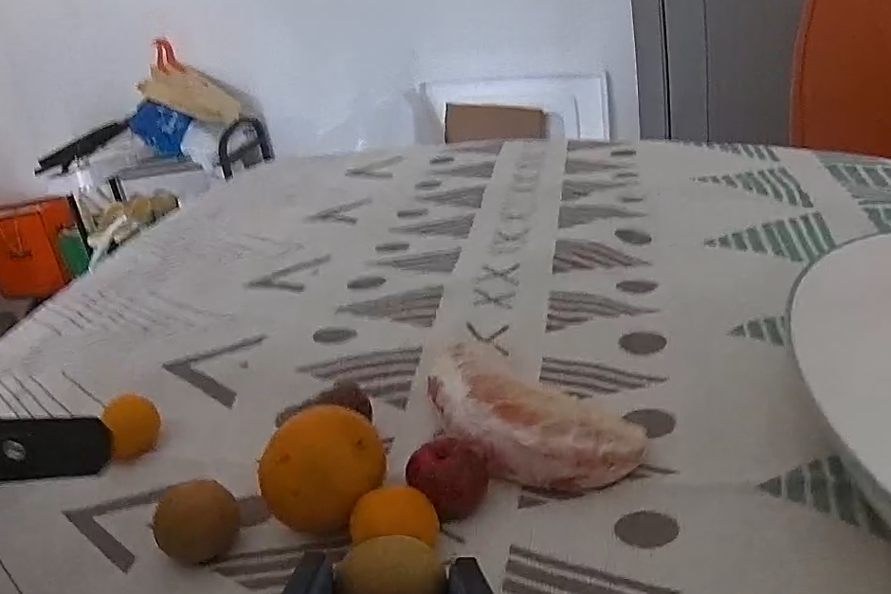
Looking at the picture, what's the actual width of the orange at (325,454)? 3.8 centimeters.
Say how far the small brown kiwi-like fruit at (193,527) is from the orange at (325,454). 4.7 centimeters.
